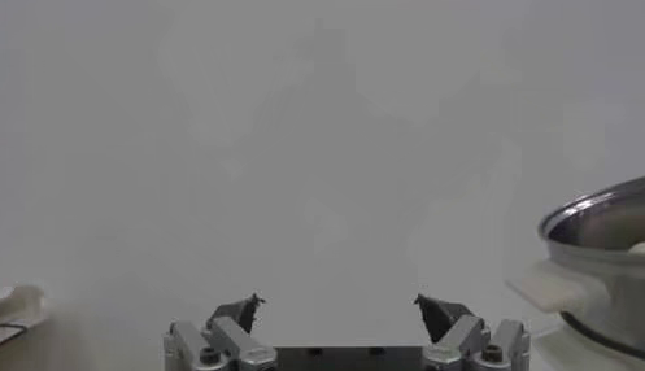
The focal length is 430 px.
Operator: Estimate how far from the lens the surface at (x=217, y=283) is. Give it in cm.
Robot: 62.7 cm
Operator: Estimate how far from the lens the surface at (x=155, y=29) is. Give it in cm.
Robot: 59.3 cm
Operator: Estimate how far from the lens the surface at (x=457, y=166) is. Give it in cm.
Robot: 61.4 cm
